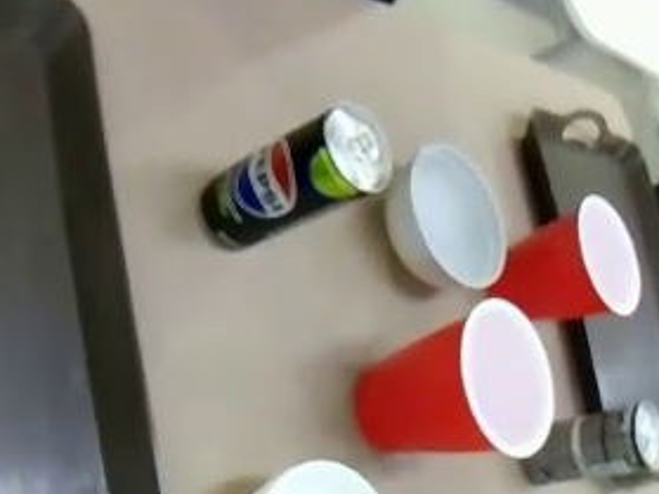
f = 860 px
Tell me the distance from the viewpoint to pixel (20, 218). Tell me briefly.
Measured from the camera, pixel (20, 218) is 44.8 cm away.
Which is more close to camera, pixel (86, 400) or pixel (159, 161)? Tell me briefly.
Looking at pixel (86, 400) and pixel (159, 161), the camera sits closer to pixel (86, 400).
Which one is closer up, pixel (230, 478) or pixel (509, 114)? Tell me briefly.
Depth-wise, of pixel (230, 478) and pixel (509, 114), the nearer is pixel (230, 478).
